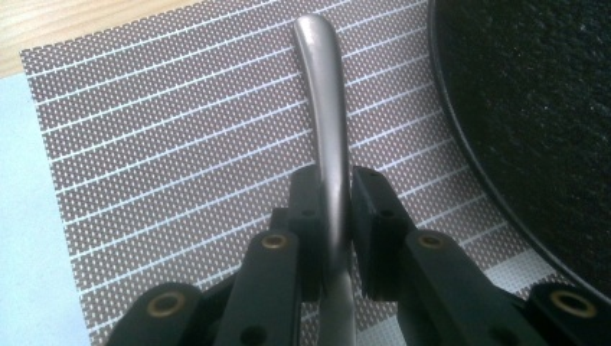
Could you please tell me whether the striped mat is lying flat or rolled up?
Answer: The striped mat is lying flat.
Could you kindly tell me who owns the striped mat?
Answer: I'm sorry, but I can't tell from the photo who owns the mat.
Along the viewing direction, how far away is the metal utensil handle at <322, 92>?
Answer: Estimated at 11.2 cm.
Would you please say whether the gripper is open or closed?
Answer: Nearly closed, around the metal handle
